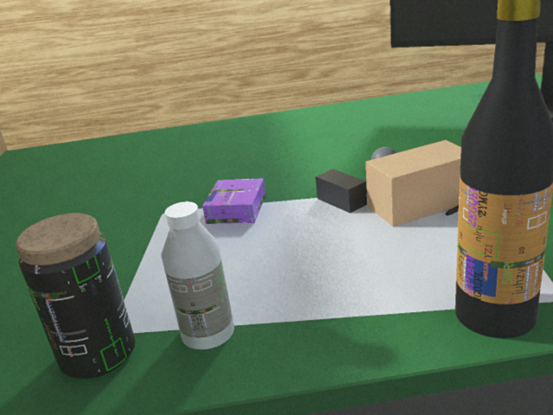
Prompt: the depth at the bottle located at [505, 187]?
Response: roughly 18 inches

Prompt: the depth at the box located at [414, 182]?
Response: roughly 28 inches

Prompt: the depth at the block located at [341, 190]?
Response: roughly 30 inches

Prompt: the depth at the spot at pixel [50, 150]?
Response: roughly 46 inches

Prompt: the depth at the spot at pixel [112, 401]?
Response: roughly 20 inches

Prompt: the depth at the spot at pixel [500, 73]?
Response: roughly 17 inches

